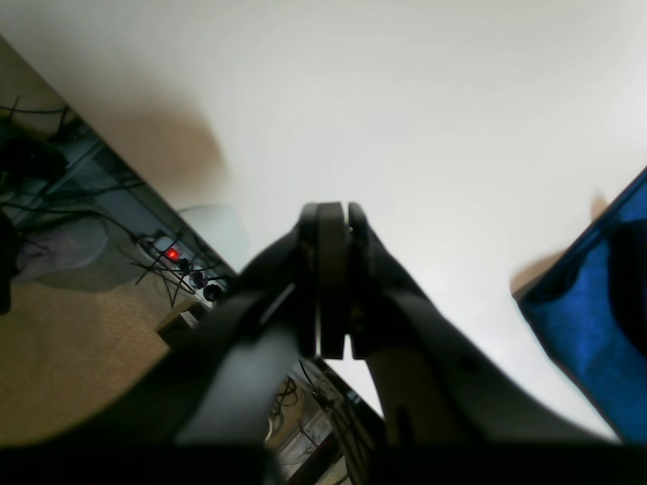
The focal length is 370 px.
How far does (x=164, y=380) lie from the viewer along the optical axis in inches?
2.39

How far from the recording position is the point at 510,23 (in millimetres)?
200

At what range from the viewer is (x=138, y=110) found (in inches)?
6.65

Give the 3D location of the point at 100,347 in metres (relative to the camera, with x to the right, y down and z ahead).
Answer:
(-0.524, 0.249, 0.864)

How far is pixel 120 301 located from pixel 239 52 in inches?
33.75

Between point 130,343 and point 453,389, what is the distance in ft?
3.188

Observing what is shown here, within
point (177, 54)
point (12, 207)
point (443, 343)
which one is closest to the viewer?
point (443, 343)

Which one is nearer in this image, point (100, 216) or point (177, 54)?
point (177, 54)

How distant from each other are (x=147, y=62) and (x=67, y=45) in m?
0.034

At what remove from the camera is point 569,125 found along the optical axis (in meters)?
0.202

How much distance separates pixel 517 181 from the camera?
19.7 centimetres

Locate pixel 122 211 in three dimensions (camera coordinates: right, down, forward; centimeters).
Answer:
(-44.1, -6.7, 81.2)

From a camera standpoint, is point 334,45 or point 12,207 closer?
point 334,45

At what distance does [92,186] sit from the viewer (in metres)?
0.793

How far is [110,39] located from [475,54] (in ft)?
0.595

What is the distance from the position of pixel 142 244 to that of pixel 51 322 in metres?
0.291

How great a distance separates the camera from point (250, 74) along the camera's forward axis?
0.583 ft

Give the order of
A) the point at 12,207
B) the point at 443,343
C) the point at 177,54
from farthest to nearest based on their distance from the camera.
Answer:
the point at 12,207 > the point at 177,54 > the point at 443,343

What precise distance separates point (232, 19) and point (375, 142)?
91mm

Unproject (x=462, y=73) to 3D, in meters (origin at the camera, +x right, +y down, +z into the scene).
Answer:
(0.074, -0.090, 0.194)

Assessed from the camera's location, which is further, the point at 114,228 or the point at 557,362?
the point at 114,228

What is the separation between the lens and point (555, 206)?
0.200 meters

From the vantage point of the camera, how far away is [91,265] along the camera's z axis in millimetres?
867
